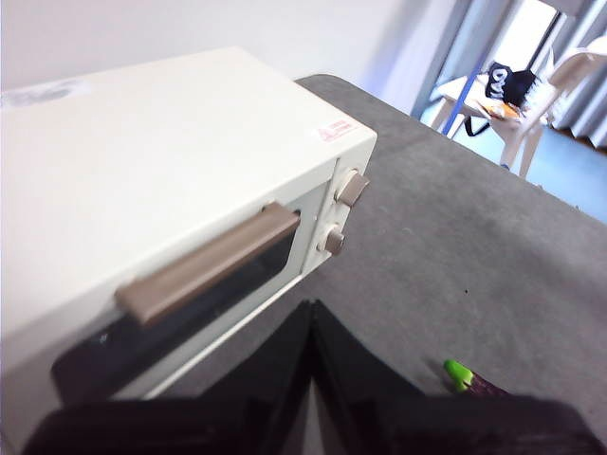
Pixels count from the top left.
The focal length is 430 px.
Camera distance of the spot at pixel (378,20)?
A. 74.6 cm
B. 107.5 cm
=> B
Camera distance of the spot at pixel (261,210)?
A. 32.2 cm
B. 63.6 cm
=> A
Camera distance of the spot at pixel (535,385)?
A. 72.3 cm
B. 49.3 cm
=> B
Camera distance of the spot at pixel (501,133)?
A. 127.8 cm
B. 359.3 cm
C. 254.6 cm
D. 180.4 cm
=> D
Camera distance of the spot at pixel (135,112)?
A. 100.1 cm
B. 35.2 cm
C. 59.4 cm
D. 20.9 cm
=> B
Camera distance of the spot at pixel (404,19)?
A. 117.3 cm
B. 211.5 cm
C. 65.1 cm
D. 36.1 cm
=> A
